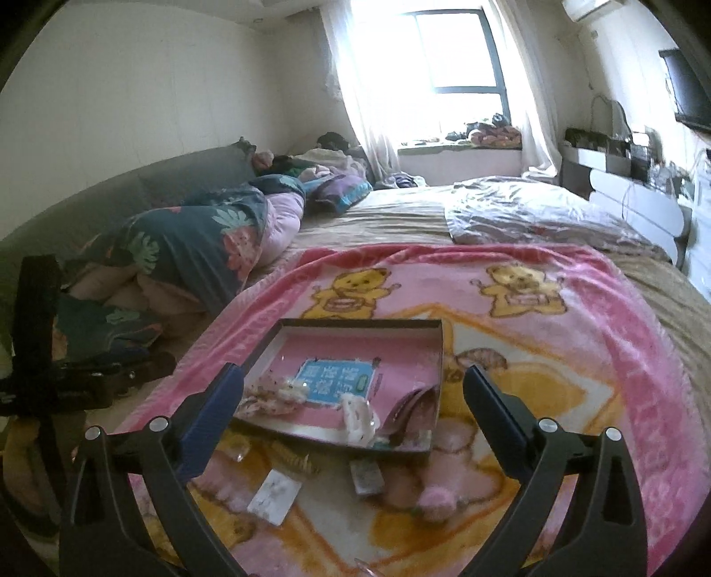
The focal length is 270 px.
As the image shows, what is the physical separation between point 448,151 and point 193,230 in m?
2.556

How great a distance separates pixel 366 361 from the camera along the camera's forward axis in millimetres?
411

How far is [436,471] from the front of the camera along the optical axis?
0.239 metres

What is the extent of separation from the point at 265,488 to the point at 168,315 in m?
0.525

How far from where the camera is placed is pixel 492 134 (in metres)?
2.098

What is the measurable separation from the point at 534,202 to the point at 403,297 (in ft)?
2.981

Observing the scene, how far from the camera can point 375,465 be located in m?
0.243

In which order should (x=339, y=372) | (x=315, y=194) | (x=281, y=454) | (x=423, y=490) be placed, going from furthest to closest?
1. (x=315, y=194)
2. (x=339, y=372)
3. (x=281, y=454)
4. (x=423, y=490)

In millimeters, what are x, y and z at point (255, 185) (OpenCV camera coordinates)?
(-419, -457, 1059)

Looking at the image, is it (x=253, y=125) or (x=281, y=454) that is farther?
(x=253, y=125)

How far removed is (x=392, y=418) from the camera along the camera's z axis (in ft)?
0.961

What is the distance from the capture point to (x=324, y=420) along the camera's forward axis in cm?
33.0

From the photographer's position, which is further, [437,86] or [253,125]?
[437,86]

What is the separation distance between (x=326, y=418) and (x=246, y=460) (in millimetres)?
124

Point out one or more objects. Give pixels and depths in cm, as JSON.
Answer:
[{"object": "small box", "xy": [367, 477], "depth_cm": 23.1}, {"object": "pink pompom", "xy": [437, 499], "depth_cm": 18.7}]

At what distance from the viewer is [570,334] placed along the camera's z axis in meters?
0.340

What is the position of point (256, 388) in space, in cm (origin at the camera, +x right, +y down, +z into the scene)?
(-14.2, 14.2, 36.7)

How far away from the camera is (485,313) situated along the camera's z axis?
1.473ft
